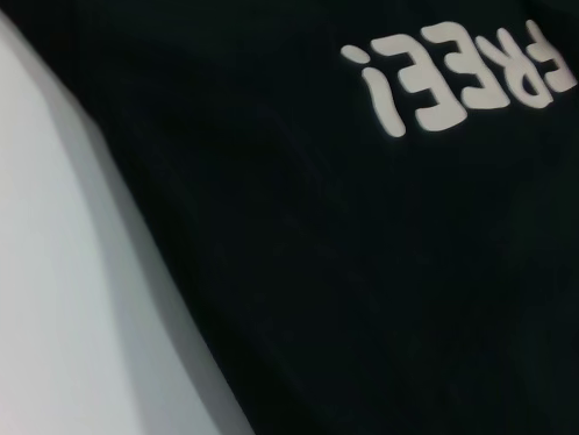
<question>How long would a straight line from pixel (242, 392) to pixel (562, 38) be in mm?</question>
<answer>317 mm.</answer>
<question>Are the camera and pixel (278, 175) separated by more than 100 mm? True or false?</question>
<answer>True.</answer>
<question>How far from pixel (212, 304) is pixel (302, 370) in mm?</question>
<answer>35 mm.</answer>
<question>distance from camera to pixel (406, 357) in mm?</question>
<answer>243 mm.</answer>
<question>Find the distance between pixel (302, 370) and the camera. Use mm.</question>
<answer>218 mm.</answer>
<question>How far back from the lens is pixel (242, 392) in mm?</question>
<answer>207 mm.</answer>
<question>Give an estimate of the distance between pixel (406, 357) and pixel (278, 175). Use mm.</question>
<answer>78 mm.</answer>
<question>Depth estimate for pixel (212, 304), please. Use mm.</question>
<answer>215 mm.</answer>
